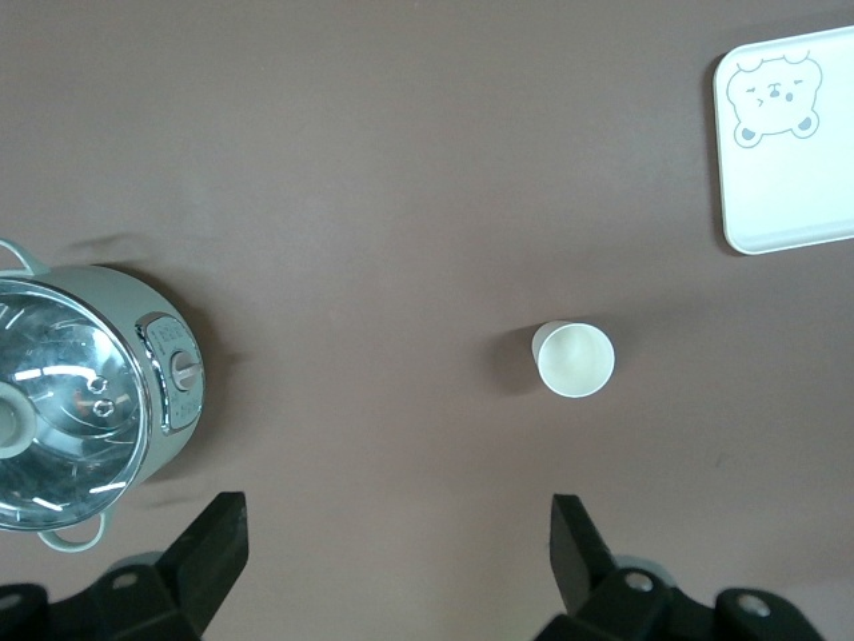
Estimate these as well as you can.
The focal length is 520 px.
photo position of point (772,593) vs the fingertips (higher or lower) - lower
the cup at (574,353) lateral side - right
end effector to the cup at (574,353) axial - 391 millimeters
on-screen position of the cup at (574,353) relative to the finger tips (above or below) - above
